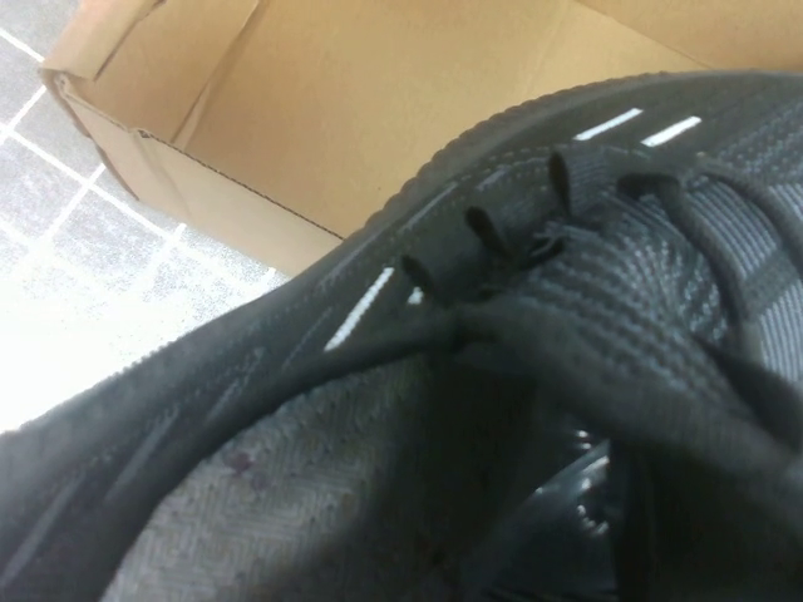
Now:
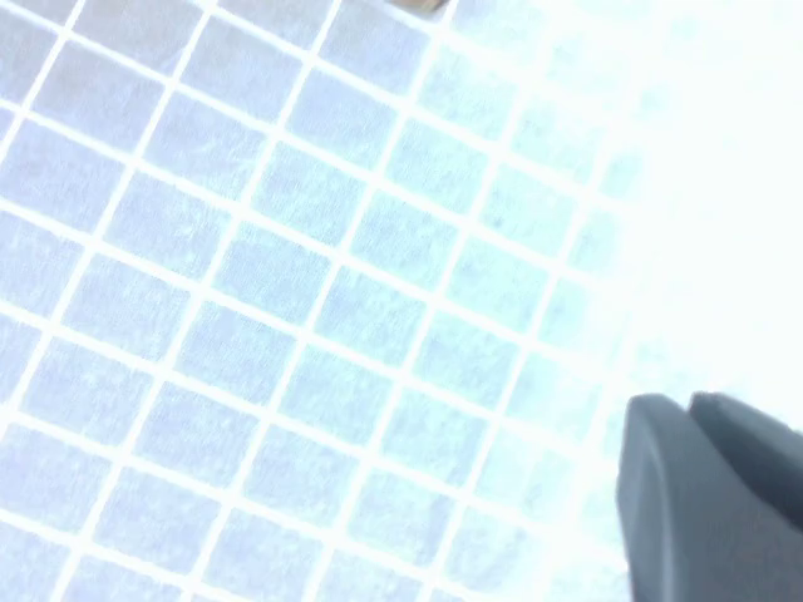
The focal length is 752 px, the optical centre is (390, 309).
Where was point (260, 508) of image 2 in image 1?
out of view
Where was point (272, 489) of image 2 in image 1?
out of view
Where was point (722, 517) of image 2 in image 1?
on the gripper
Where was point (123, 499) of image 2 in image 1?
out of view
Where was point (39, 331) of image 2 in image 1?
out of view
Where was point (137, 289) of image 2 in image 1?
out of view
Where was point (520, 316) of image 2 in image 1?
out of view
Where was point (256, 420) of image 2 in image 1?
out of view
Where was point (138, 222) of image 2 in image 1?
out of view
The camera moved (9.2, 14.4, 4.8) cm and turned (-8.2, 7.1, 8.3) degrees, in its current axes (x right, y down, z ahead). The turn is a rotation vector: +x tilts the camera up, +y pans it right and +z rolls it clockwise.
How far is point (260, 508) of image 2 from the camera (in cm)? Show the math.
Match in image 1: out of view, so can't triangulate
Depth by eye ≈ 33.0 cm
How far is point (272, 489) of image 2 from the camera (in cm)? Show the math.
Match in image 1: out of view, so can't triangulate
Depth by eye ≈ 33.1 cm
